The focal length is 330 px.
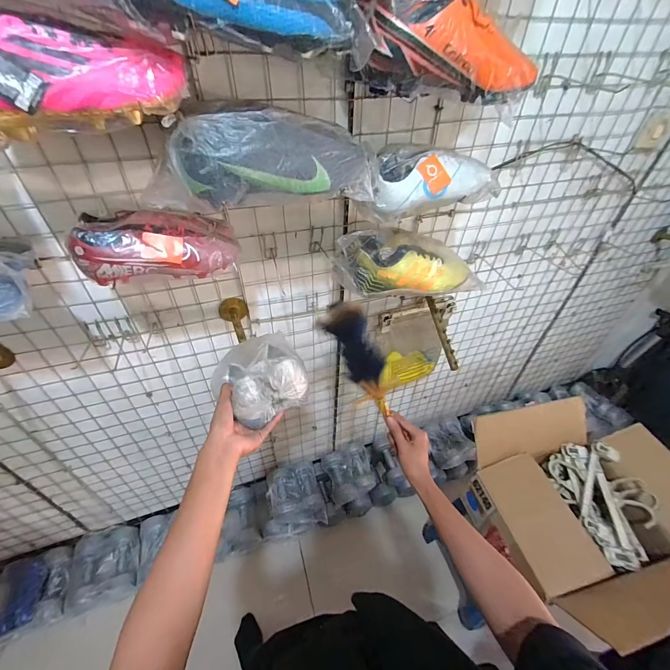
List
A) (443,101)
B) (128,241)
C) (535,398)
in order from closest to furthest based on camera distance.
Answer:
(128,241) < (443,101) < (535,398)

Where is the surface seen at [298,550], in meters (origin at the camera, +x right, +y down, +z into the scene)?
(-0.145, 0.858, 1.321)

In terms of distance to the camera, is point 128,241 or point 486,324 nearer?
point 128,241

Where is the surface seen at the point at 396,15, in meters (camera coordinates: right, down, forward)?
(0.077, -0.402, 0.417)

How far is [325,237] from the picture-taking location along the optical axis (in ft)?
2.500

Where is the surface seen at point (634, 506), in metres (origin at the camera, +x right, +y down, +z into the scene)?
(0.719, 0.411, 0.795)

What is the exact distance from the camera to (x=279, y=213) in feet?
2.269

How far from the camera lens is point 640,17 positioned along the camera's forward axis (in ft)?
2.201

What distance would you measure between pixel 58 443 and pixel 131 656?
2.822 ft

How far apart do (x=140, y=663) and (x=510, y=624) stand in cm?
39.8

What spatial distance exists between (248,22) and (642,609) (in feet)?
3.733

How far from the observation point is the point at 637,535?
77.4 centimetres

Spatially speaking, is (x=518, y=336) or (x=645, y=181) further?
(x=518, y=336)

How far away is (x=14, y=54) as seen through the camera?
32.4cm

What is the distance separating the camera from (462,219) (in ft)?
2.838

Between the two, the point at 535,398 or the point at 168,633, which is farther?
the point at 535,398

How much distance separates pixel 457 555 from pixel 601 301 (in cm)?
136.4

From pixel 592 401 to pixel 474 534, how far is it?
60.58 inches

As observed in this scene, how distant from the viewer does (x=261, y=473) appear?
143.8 cm

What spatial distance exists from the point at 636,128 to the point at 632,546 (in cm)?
103.0

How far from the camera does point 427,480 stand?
0.556m

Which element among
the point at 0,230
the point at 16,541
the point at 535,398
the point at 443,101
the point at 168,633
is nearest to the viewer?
the point at 168,633

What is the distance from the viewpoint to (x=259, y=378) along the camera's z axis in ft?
1.701
